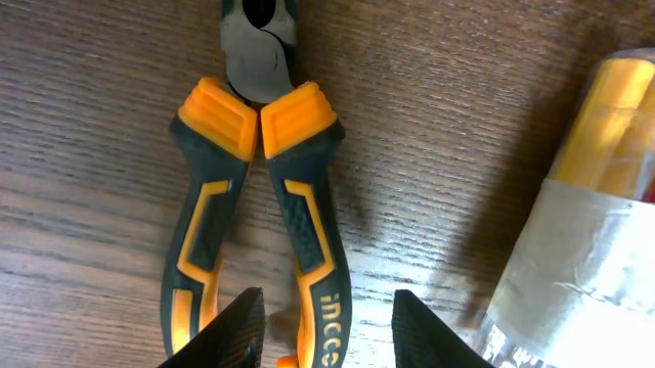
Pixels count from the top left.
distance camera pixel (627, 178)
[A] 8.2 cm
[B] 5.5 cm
A

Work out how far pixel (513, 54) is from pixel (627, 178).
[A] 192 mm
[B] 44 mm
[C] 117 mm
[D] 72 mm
B

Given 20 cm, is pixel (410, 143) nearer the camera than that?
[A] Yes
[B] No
A

